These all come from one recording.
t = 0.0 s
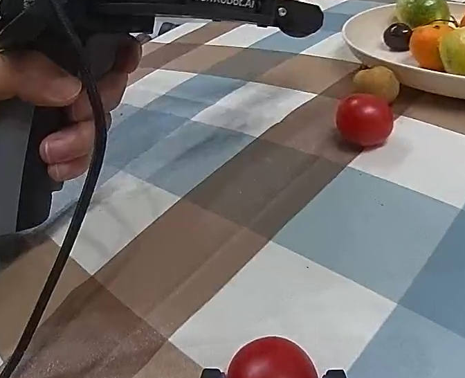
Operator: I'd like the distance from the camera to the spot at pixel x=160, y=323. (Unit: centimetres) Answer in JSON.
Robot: {"answer_cm": 17}
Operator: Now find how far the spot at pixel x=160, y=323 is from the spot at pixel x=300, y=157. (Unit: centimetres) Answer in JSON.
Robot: {"answer_cm": 12}
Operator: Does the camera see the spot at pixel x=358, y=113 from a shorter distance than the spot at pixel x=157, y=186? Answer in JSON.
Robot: {"answer": true}
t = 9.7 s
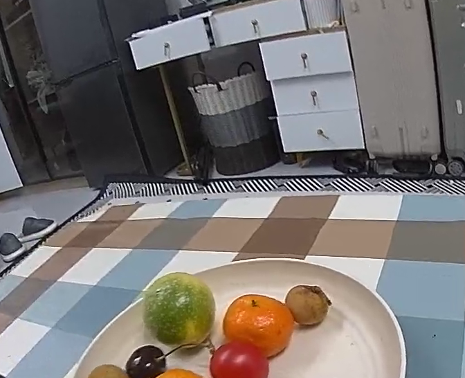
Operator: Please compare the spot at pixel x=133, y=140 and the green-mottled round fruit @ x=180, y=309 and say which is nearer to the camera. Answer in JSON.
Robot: {"answer": "green-mottled round fruit @ x=180, y=309"}
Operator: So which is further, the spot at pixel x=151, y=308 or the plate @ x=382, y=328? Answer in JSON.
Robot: {"answer": "spot at pixel x=151, y=308"}
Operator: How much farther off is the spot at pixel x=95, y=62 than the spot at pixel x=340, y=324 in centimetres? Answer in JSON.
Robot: {"answer_cm": 180}
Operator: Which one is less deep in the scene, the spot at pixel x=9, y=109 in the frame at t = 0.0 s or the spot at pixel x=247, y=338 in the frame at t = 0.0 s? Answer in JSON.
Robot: {"answer": "spot at pixel x=247, y=338 in the frame at t = 0.0 s"}
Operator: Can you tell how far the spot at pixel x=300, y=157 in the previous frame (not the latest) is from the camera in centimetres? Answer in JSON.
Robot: {"answer_cm": 24}
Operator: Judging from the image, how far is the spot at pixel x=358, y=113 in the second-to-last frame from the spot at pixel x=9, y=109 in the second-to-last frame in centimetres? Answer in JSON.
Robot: {"answer_cm": 18}
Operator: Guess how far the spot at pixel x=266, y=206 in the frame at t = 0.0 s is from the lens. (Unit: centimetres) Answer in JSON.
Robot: {"answer_cm": 21}
